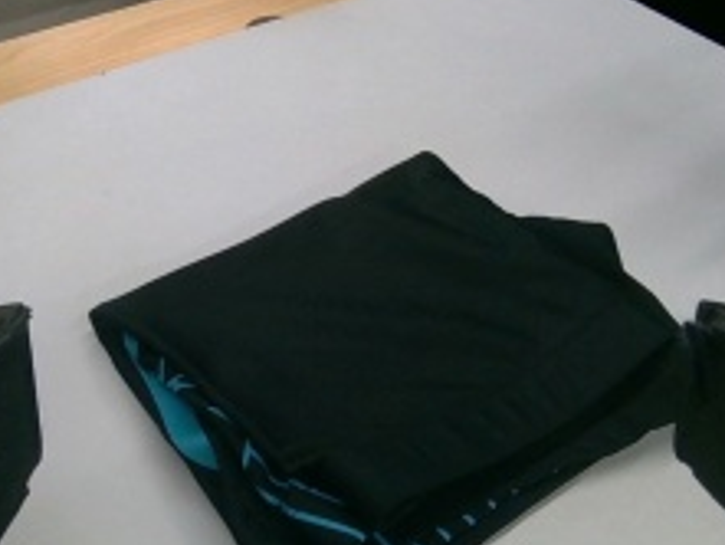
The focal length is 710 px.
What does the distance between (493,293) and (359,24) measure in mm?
269

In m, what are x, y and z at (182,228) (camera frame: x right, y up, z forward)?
(-0.087, 0.021, 0.335)

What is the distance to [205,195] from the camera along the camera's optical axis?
353 millimetres

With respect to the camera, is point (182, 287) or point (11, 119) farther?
point (11, 119)

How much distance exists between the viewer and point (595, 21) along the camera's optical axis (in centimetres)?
54.8

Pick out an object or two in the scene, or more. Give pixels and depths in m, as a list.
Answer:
- garment (408, 372): 0.266 m

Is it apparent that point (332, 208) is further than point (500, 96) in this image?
No

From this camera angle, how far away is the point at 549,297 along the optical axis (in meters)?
0.299

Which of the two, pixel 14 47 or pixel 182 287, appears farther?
pixel 14 47

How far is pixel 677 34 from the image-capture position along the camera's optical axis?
1.805 ft

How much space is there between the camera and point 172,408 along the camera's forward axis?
0.253 metres

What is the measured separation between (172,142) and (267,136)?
0.053 meters

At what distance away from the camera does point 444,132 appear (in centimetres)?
42.2

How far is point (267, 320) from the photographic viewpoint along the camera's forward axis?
0.274 metres

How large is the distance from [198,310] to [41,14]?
1555mm

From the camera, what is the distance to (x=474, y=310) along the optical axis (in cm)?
29.2

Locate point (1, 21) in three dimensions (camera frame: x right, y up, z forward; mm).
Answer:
(-798, 557, 1504)

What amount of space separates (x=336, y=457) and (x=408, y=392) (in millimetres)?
43
